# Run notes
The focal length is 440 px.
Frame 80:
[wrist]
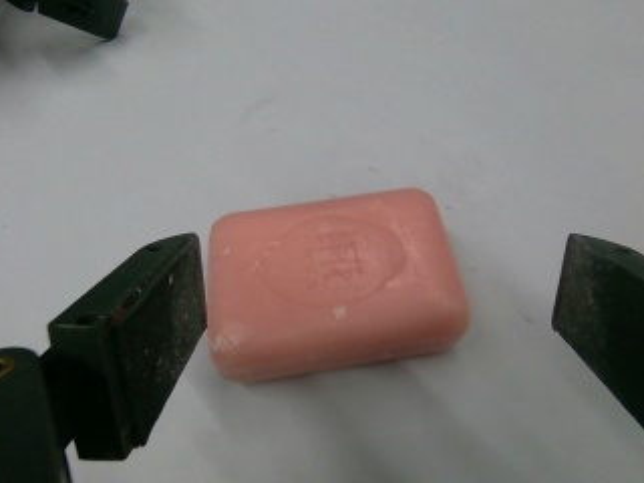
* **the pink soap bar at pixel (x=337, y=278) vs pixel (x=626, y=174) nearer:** the pink soap bar at pixel (x=337, y=278)
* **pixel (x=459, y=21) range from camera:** 24.6 cm
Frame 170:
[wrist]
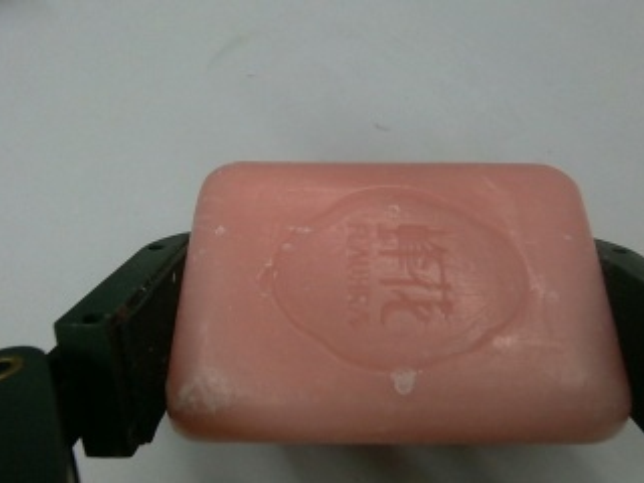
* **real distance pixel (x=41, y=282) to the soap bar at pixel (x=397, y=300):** 11.2 cm
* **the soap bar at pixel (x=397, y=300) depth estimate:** 7.2 cm
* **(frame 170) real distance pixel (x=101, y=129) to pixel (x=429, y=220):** 13.1 cm
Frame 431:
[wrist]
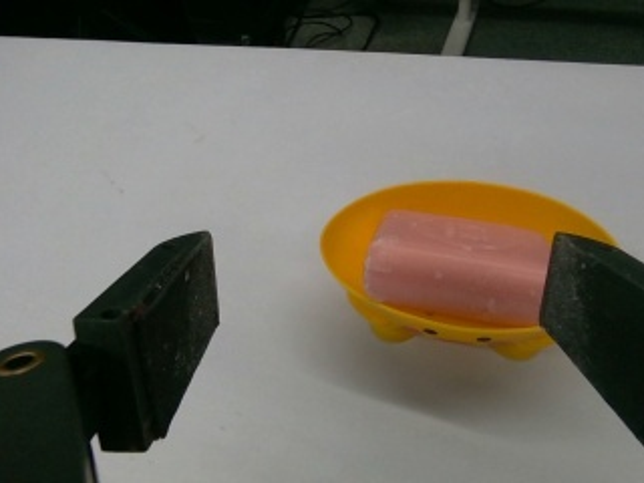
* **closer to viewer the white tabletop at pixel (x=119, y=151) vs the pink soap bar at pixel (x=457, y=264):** the pink soap bar
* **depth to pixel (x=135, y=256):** 29.1 cm
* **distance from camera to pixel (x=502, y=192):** 20.1 cm
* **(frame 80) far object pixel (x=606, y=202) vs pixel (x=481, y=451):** pixel (x=606, y=202)
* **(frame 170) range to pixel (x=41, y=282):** 13.2 cm
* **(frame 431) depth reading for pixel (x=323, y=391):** 21.9 cm
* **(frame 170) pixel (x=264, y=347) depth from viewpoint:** 7.0 cm
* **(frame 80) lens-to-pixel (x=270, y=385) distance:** 14.1 cm
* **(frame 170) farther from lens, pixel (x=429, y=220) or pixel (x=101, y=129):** pixel (x=101, y=129)
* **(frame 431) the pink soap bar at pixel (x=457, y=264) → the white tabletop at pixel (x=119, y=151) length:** 29.8 cm
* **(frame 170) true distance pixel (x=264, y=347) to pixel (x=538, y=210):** 5.5 cm
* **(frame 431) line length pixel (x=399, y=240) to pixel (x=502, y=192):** 6.5 cm
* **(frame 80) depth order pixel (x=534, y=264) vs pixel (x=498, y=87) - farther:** pixel (x=498, y=87)
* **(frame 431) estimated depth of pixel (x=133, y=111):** 38.4 cm
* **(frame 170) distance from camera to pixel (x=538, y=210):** 7.9 cm
